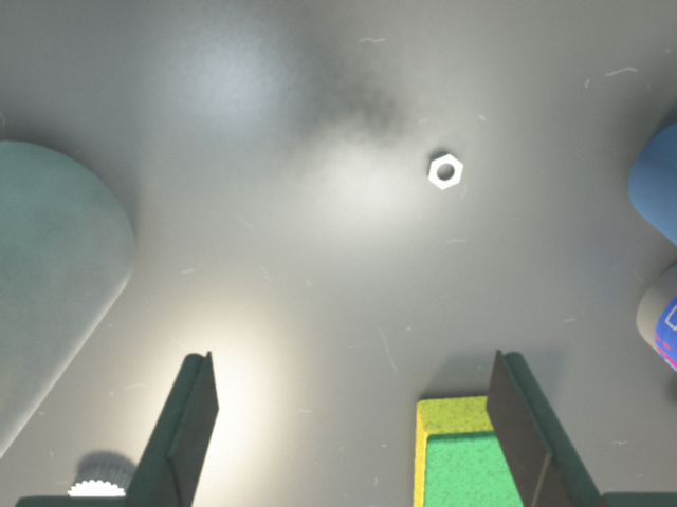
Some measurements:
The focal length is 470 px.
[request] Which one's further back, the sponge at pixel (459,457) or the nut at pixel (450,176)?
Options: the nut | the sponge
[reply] the sponge
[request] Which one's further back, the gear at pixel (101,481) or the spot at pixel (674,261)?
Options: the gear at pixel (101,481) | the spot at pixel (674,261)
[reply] the gear at pixel (101,481)
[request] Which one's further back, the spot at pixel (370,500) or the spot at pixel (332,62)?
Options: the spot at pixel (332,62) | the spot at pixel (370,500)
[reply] the spot at pixel (370,500)
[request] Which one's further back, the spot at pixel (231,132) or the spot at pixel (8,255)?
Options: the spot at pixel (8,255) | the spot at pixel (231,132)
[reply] the spot at pixel (231,132)
